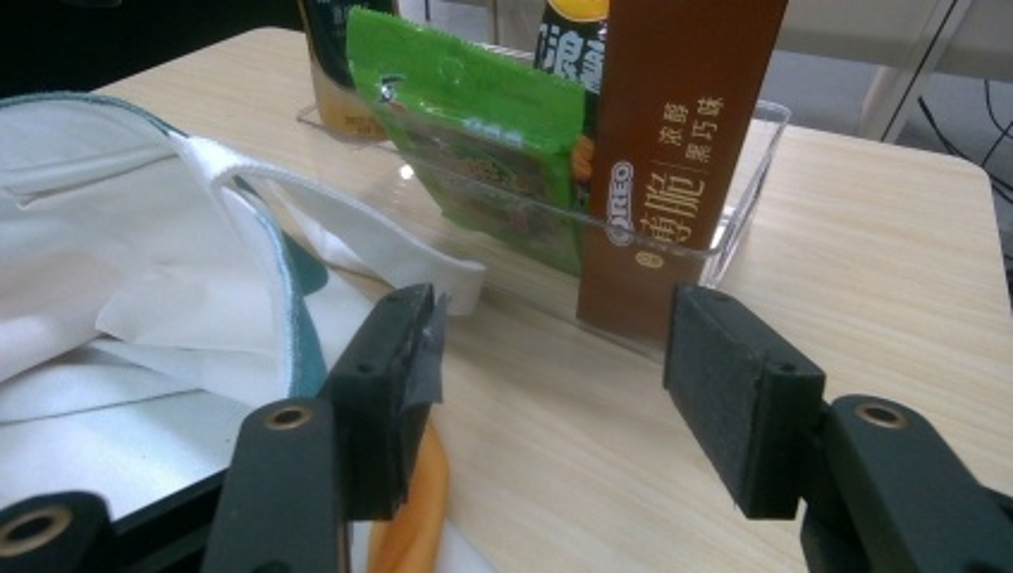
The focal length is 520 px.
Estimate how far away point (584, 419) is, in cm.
24.8
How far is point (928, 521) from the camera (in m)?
0.049
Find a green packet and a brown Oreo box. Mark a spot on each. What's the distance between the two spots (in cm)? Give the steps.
Green packet: pixel (479, 115), depth ≈ 20.5 cm
Brown Oreo box: pixel (691, 46), depth ≈ 16.6 cm
Difference across the image ≈ 7.1 cm
Depth difference = 20.5 − 16.6 = 3.9 cm
Distance = √(difference across the image² + depth difference²) = √(7.1² + 3.9²) = 8.1 cm
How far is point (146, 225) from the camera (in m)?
0.267
